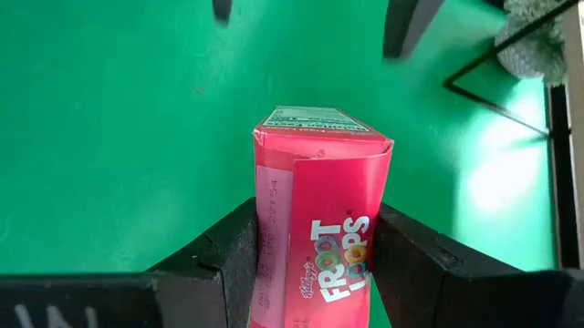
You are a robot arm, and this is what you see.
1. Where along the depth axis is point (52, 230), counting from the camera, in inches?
8.6 inches
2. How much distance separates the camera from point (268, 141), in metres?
0.084 metres
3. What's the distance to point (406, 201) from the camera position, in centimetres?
31.8 centimetres
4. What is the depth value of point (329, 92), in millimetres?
324 millimetres
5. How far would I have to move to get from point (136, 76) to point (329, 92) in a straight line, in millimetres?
191 millimetres
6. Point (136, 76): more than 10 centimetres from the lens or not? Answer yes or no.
yes
